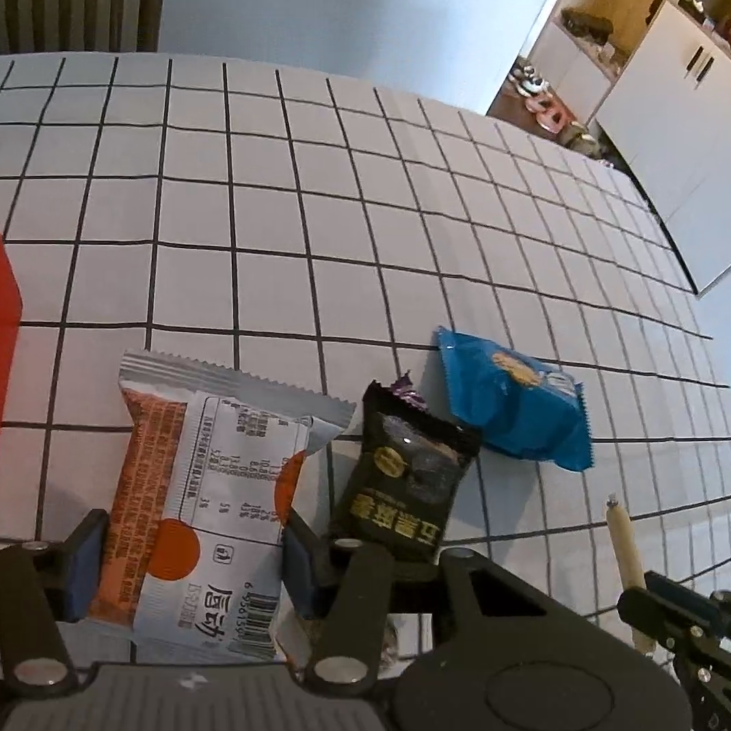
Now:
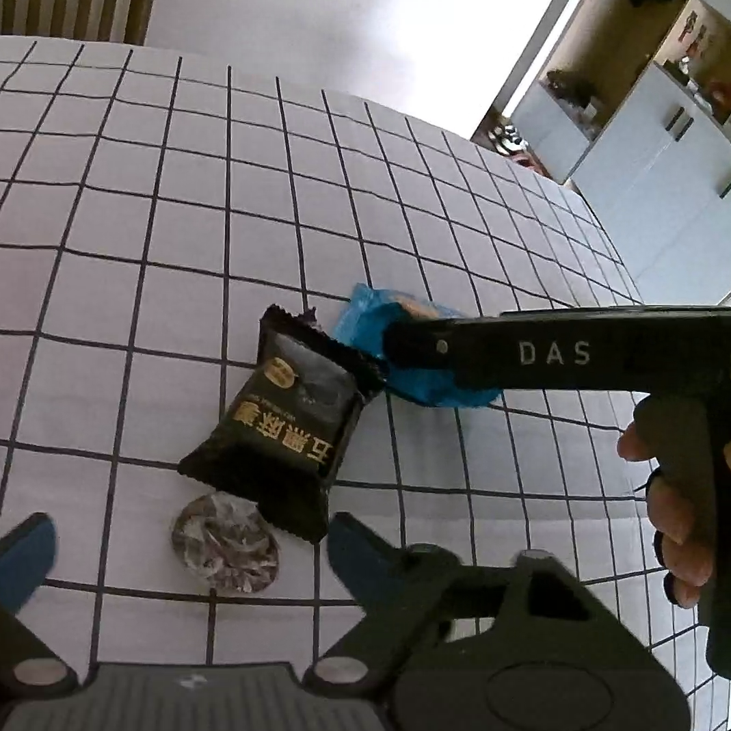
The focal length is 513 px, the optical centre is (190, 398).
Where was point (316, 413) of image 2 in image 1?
[424, 497]
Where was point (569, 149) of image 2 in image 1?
[591, 88]
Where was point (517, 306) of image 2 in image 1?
[583, 324]
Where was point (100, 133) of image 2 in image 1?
[161, 172]
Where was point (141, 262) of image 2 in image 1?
[233, 333]
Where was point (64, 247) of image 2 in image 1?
[152, 323]
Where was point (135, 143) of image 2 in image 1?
[200, 182]
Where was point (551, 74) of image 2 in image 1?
[565, 12]
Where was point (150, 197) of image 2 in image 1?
[229, 250]
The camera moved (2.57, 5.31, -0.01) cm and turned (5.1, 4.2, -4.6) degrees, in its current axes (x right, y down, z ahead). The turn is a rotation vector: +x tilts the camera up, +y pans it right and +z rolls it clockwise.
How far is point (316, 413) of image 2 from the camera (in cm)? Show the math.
Match in image 1: (424, 497)
Lens distortion: too large to triangulate
Estimated depth ≈ 17.3 cm
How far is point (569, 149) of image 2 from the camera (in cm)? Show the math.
Match in image 1: (591, 88)
Lens distortion: too large to triangulate
Estimated depth ≈ 170.9 cm
